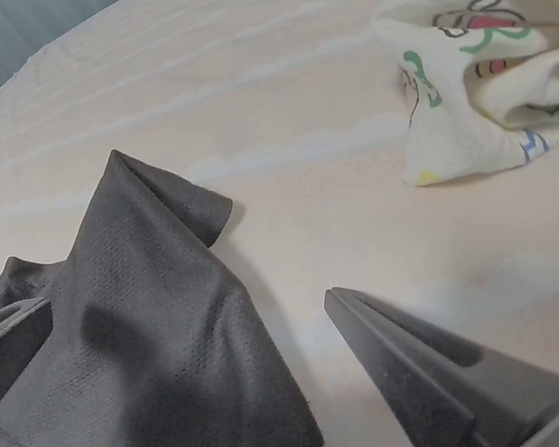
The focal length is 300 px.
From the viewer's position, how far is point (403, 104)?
12.9cm

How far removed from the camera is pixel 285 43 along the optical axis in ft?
0.623

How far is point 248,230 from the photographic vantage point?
121mm

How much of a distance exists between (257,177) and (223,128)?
0.148ft

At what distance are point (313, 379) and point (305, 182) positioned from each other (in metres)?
0.072

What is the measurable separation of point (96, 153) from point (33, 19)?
62.78 inches

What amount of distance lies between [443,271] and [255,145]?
0.316 ft

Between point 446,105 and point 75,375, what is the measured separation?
0.499ft

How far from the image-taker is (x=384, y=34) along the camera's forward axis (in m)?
0.098

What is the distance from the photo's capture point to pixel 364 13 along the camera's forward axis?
18.0 cm

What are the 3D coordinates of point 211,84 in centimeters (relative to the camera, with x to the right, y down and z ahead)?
(-4.4, -9.6, 19.0)

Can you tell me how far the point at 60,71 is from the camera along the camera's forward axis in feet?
1.343

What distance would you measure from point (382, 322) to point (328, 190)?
56 mm

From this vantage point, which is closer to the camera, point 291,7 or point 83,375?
point 83,375

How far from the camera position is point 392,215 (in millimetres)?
108

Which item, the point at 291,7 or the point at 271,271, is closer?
the point at 271,271

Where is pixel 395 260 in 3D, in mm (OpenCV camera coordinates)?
(37, 12, 100)

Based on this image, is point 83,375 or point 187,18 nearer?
point 83,375

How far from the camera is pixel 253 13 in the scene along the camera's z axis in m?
0.240

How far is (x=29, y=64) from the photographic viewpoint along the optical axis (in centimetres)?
66.6

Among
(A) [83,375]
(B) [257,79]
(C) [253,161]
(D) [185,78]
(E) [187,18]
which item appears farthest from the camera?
(E) [187,18]

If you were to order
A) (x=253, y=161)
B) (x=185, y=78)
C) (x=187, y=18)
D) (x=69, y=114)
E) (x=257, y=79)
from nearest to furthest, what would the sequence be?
(x=253, y=161) → (x=257, y=79) → (x=185, y=78) → (x=69, y=114) → (x=187, y=18)

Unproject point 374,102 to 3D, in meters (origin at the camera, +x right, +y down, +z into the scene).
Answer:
(0.047, -0.053, 0.137)
